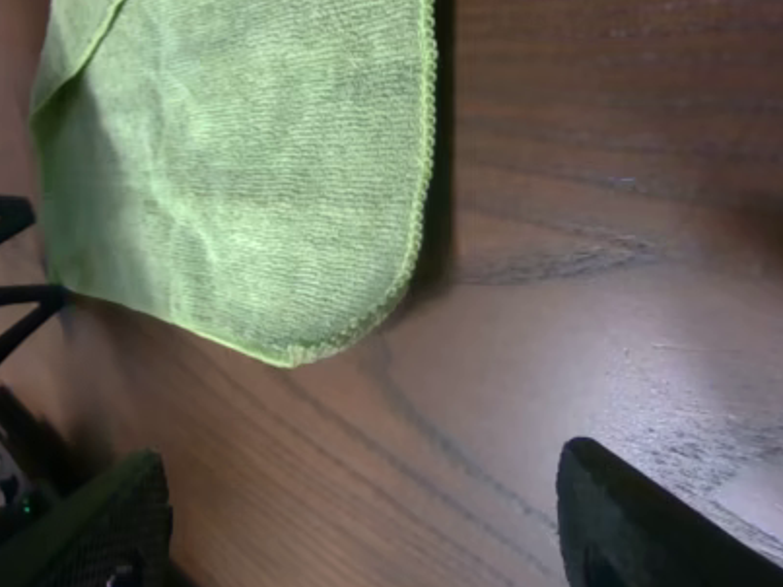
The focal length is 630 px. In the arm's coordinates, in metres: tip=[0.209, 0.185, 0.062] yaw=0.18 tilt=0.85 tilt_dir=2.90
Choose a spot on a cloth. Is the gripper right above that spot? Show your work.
Cloth: pixel (232, 90)
Where the gripper would land: (588, 383)
Gap right in the image ≈ -0.143 m
Gap up in the image ≈ 0.081 m
Image right, in the arm's axes = (cos(yaw), sin(yaw)) = (cos(0.18), sin(0.18)) = (0.984, 0.179)
Image up, in the arm's axes = (-sin(yaw), cos(yaw)) = (-0.179, 0.984)
Move = gap right * image right + gap up * image up = -0.143 * (0.984, 0.179) + 0.081 * (-0.179, 0.984) = (-0.155, 0.054) m
New position = tip + move = (0.209, 0.185) + (-0.155, 0.054) = (0.054, 0.239) m
Length of the move = sqrt((-0.155)^2 + 0.054^2) = 0.164 m
Lined up (within 0.02 m)? 0.164 >= 0.02, so no
